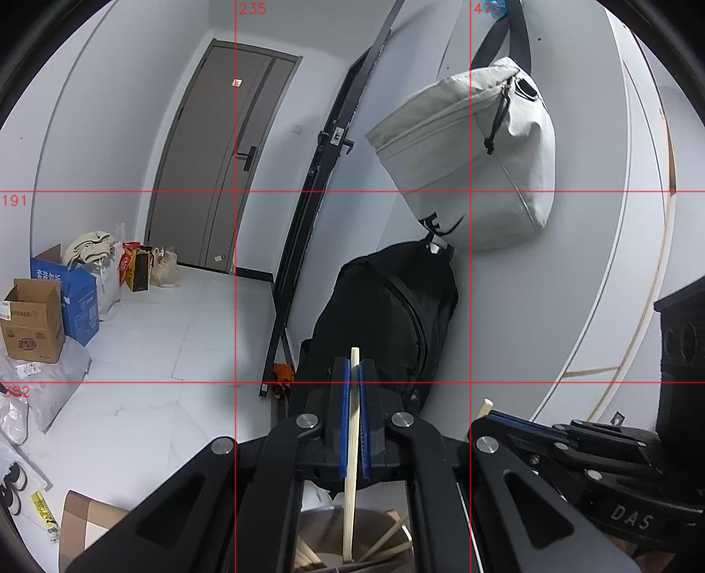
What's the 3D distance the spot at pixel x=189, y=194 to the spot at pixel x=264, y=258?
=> 34 inches
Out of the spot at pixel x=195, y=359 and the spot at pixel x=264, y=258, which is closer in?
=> The spot at pixel x=195, y=359
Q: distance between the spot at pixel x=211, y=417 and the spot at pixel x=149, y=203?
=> 74 inches
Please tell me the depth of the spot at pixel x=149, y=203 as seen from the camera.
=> 65 inches
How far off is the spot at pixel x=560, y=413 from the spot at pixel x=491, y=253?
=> 12 inches
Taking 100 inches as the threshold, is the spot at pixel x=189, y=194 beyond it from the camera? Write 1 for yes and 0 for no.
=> 0
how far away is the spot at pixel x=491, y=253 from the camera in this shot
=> 14 inches
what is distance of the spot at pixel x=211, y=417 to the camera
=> 31 inches
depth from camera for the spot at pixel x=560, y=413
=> 13 inches
